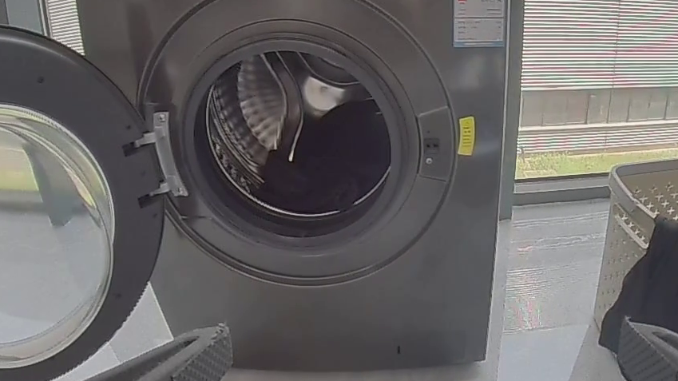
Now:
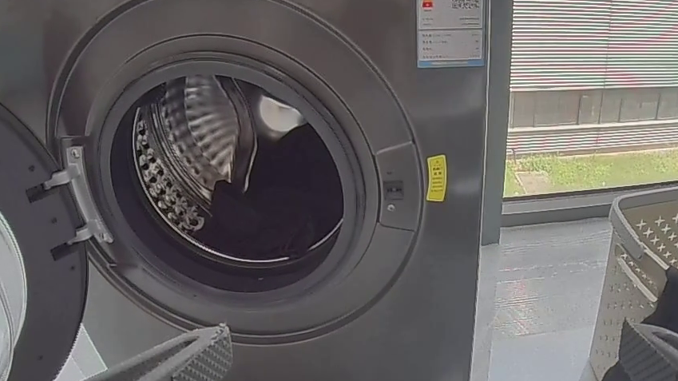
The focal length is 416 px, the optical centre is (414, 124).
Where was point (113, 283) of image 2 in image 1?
[182, 233]
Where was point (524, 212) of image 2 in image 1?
[534, 192]
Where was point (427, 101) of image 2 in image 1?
[460, 73]
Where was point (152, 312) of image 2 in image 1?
[215, 258]
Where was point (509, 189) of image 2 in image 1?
[520, 174]
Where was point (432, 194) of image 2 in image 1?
[462, 149]
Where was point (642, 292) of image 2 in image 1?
[635, 242]
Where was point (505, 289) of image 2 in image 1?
[517, 259]
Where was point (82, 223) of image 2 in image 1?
[163, 178]
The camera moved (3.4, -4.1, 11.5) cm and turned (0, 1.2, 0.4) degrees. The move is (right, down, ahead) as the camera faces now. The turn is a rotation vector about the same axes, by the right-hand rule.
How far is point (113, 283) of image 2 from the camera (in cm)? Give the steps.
Match in image 1: (182, 233)
Lens distortion: too large to triangulate
Depth by eye ≈ 46.2 cm
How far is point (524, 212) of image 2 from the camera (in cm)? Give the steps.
Match in image 1: (534, 192)
Lens distortion: small
Corrected for the turn = (534, 192) rotated by (0, -1.2, -0.4) degrees = (525, 191)
Parallax in y = 191 - 212 = -21 px
Pixels from centre = 191 - 124 = 67 px
Depth = (focal length * move down - pixels from centre * move ahead) / parallax = (416 * (-4.1) - 67 * 11.5) / (-21) = (-1705.6 - 770.5) / (-21) = -2476.1 / (-21) = 117.9 cm
